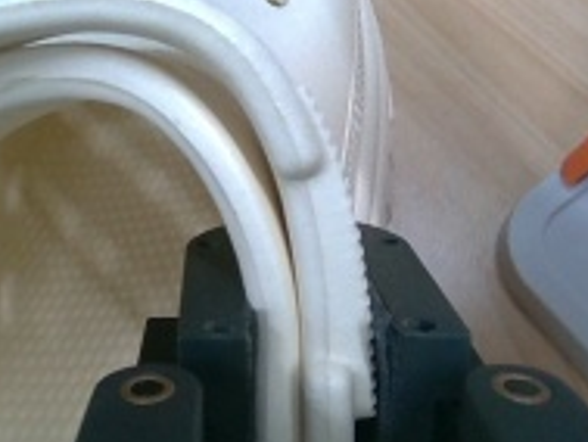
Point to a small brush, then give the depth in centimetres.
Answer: Not in the image.
Is it pixel column 458, row 266 or the clog near column 38, row 272 that's closer to the camera?
Answer: clog near column 38, row 272
